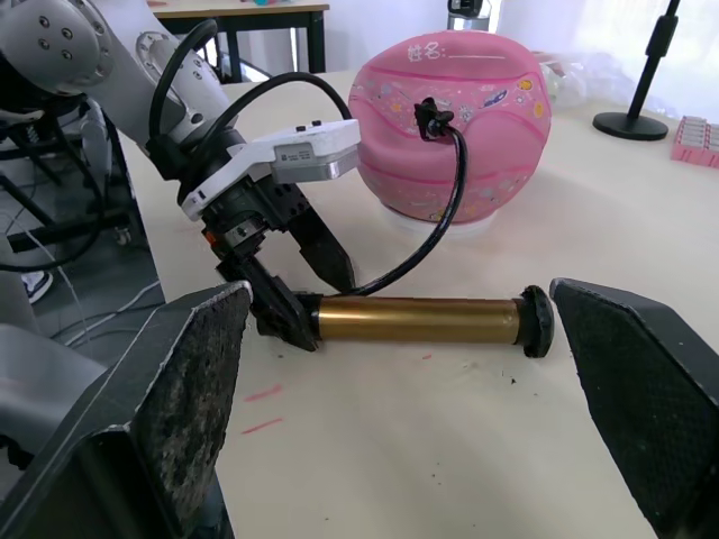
range to the spot at [473, 119] (cm):
31
closer to viewer the spot at [154, 117] vs the spot at [51, 357]:
spot at [154, 117]
the spot at [346, 362] depth (cm):
27
